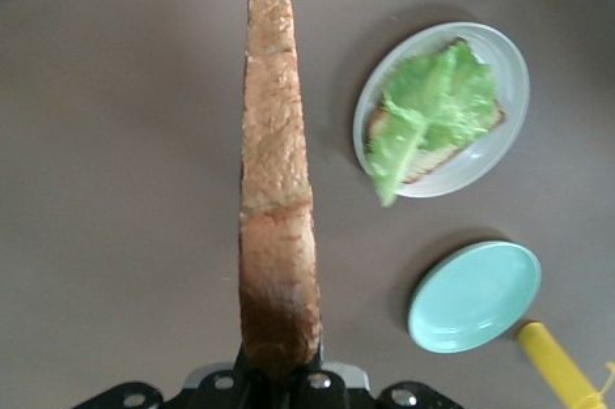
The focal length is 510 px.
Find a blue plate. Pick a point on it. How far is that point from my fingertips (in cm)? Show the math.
Where the fingertips would meet: at (284, 341), depth ≈ 16.4 cm
Blue plate: at (482, 289), depth ≈ 72.1 cm
Ahead = object depth − fingertip depth = 72.1 − 16.4 = 55.7 cm
Right of the fingertips ≈ 24.7 cm
Down from the fingertips ≈ 13.7 cm
Distance = √(ahead² + right² + down²) = √(55.7² + 24.7² + 13.7²) = 62.5 cm
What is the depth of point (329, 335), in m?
0.679
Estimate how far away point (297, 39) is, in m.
0.469
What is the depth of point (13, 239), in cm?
48.0
